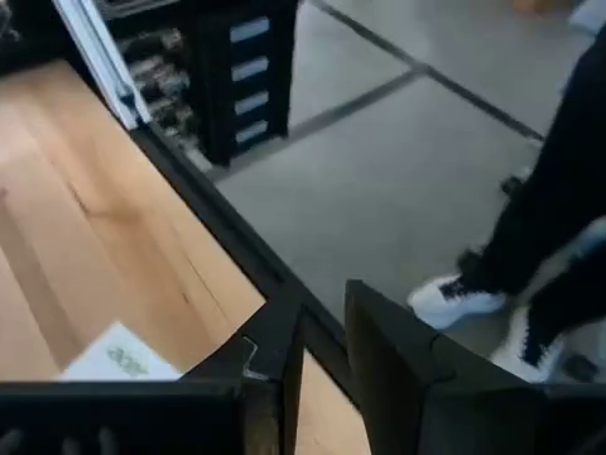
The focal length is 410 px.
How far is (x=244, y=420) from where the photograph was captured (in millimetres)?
35

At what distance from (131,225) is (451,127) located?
1280mm

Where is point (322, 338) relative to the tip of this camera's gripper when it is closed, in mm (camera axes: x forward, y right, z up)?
(81, 1, -31)

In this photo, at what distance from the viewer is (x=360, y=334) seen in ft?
0.290

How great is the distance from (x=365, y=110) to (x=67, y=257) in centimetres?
123.7

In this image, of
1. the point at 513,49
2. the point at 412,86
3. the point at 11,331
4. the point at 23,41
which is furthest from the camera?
the point at 513,49

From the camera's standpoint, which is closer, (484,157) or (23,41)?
(23,41)

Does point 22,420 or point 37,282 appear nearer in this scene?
point 22,420

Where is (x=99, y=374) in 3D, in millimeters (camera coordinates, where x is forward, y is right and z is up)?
(173, -88, -64)

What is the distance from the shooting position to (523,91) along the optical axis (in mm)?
1470

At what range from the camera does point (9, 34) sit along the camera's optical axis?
29.2 centimetres

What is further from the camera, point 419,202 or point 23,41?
point 419,202

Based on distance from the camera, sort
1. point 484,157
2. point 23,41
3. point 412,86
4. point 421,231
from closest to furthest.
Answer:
point 23,41 → point 421,231 → point 484,157 → point 412,86

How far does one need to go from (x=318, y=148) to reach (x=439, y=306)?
1.907 ft

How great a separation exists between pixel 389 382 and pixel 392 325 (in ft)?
0.034

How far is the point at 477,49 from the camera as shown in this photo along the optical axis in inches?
63.56

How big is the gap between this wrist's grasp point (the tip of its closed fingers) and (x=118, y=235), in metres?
0.151

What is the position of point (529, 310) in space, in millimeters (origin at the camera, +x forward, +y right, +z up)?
(837, 463, -169)

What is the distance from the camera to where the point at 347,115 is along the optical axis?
51.49 inches

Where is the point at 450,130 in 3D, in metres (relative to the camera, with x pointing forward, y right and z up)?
(1.307, 0.467, 0.307)

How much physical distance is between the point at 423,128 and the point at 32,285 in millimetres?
1270

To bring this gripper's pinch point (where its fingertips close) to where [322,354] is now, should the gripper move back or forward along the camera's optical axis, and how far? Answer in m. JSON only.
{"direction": "forward", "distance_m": 0.075}

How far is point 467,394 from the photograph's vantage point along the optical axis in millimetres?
49

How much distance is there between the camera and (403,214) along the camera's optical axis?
1.087 metres

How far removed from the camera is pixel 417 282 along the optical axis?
965 mm

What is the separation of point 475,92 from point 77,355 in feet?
5.052

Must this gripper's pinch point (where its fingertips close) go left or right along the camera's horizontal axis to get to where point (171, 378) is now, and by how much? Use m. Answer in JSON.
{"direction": "left", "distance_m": 0.065}
